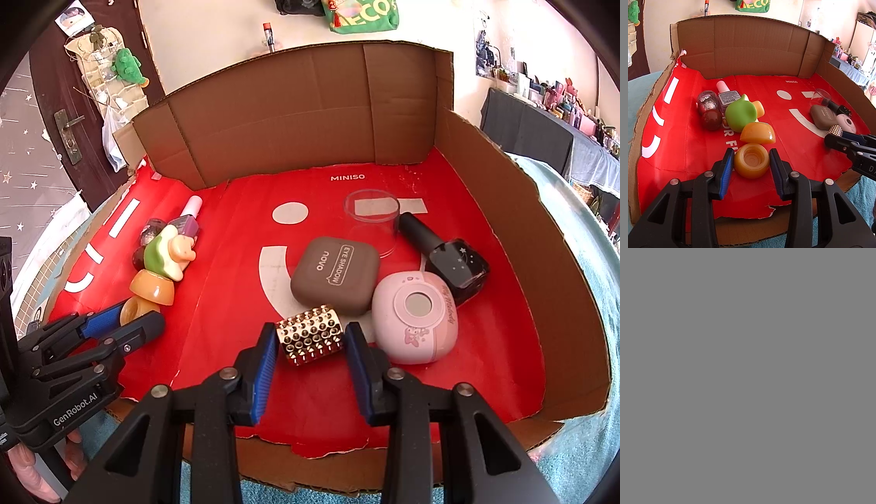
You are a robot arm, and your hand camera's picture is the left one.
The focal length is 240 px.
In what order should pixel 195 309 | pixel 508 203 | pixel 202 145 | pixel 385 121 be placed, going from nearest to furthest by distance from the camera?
pixel 508 203 < pixel 195 309 < pixel 385 121 < pixel 202 145

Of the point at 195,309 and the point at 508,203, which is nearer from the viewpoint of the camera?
the point at 508,203

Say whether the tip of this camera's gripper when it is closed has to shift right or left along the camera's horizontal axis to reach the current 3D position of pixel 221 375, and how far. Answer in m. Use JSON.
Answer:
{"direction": "left", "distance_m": 0.033}

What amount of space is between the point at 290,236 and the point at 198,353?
11.1 cm

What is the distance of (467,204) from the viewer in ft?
0.495

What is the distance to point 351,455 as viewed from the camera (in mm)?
76

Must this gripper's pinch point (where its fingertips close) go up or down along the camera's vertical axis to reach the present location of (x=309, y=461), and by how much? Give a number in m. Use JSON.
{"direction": "down", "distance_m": 0.040}

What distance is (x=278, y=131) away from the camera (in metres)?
0.216

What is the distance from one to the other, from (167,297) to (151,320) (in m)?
0.026

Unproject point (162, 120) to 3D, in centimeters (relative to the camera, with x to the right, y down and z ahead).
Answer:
(-17.3, -17.5, 19.8)

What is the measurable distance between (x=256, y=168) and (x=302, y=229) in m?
0.121

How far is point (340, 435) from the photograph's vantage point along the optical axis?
0.304 ft

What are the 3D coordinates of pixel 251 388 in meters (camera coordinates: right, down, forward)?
(-0.020, 0.040, 0.071)

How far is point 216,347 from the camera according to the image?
13.6cm

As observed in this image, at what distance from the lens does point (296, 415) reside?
0.342 ft

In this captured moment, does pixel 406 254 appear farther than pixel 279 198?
No

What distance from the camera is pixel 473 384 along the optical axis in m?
0.093

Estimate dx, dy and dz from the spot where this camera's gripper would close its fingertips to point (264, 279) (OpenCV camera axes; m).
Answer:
(-0.033, -0.030, 0.034)

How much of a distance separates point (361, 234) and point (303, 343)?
10.0cm

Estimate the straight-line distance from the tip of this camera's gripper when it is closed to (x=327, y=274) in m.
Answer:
0.035

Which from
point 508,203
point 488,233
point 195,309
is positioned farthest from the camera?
point 195,309

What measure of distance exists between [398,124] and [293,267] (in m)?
0.176

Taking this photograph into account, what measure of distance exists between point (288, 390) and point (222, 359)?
4.5cm

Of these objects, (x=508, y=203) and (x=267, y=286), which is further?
(x=267, y=286)

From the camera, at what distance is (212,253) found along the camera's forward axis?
189 mm

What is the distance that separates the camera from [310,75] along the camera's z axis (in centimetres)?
16.6

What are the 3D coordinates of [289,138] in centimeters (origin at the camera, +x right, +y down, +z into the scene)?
(-2.2, -13.7, 22.2)
